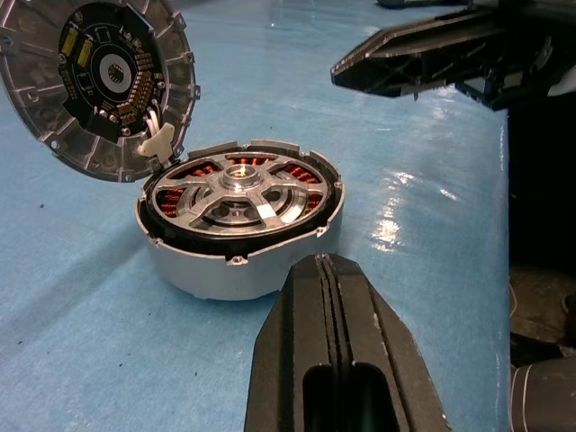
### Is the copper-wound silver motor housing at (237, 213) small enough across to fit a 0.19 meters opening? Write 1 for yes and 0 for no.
1

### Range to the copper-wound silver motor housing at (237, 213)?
15.5 centimeters

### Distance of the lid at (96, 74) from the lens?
14.2 centimeters

